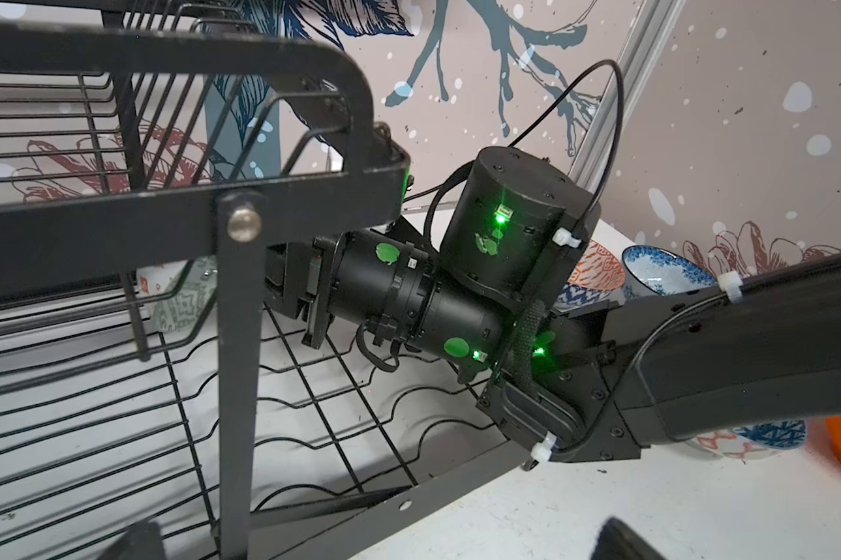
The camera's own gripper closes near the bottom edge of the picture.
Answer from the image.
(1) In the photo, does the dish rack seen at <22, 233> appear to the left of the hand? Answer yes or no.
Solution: yes
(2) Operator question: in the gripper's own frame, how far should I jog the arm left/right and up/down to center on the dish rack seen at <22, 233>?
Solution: left by 6.4 cm, up by 6.0 cm
